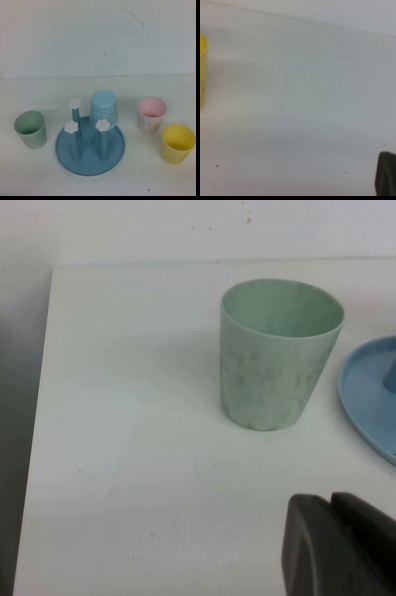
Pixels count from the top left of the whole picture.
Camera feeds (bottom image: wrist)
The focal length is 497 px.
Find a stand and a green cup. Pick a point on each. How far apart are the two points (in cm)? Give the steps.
Stand: at (363, 399), depth ~ 39.8 cm
Green cup: at (278, 353), depth ~ 31.0 cm
Gap in the image plane ~ 9.7 cm
Depth gap = 39.8 - 31.0 = 8.8 cm
Total distance = sqrt(gap in the image plane**2 + depth gap**2) = sqrt(9.7**2 + 8.8**2) = 13.1 cm
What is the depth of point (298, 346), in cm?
30.3
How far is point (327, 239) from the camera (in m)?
0.60
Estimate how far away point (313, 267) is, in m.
0.60
